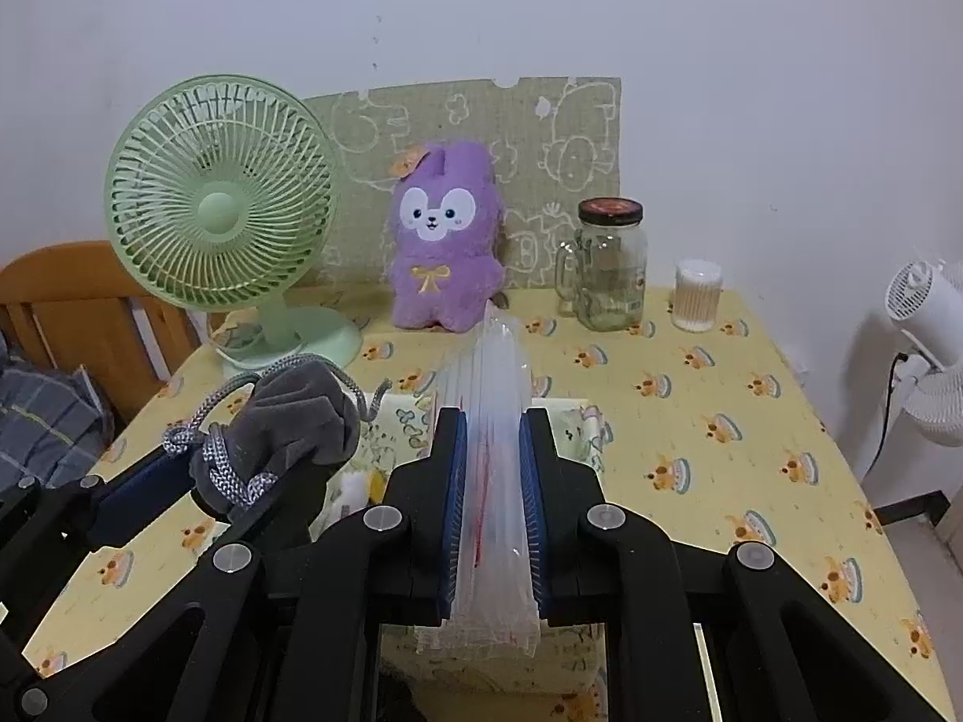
In this photo, which way must the cartoon-print fabric bin located at 566,662 travel vertically to reach the purple plush located at 448,208: up or down? Up.
The purple plush located at 448,208 narrower than 6.3 centimeters? No.
Tell me whether the cartoon-print fabric bin located at 566,662 has to head closer to the camera or farther from the camera to reach the purple plush located at 448,208. Farther.
